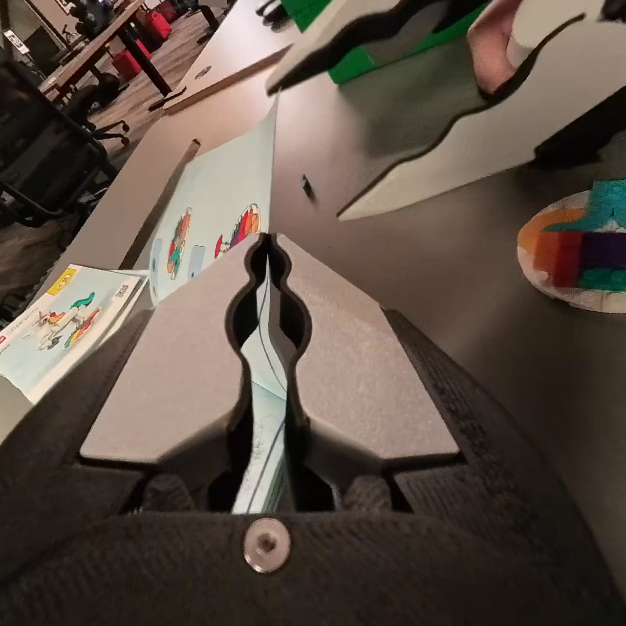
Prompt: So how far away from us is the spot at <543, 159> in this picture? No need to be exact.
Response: I'd estimate 21 centimetres.

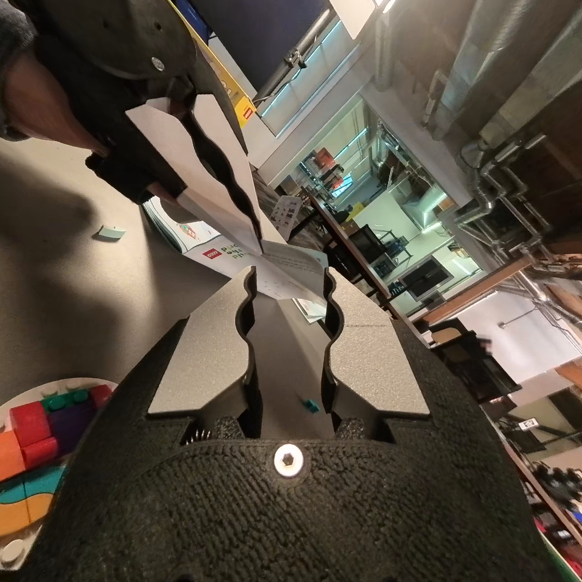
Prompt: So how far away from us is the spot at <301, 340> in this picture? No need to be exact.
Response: I'd estimate 33 centimetres.

